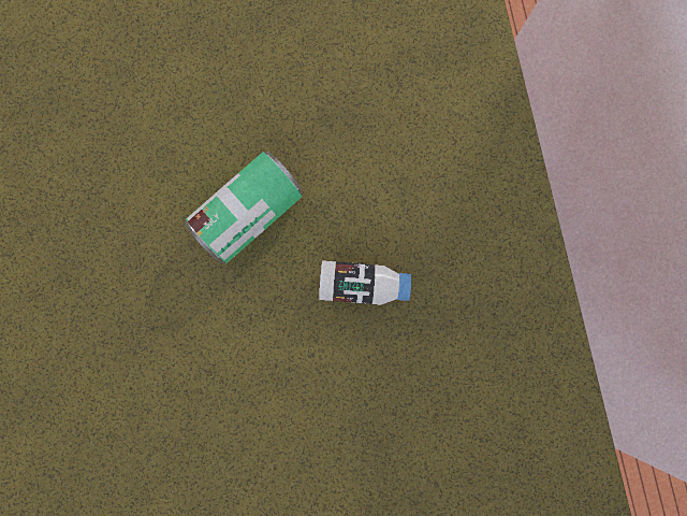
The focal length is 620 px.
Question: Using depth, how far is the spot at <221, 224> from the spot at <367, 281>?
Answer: 0.17m

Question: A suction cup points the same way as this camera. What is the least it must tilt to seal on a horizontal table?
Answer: 6°

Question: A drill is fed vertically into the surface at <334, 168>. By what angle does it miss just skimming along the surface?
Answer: 90°

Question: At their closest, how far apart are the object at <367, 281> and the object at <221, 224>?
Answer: 0.07m

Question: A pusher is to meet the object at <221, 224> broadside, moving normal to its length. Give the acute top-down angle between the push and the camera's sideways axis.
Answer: 49°

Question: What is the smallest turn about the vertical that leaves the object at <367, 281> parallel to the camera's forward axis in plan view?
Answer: 85°

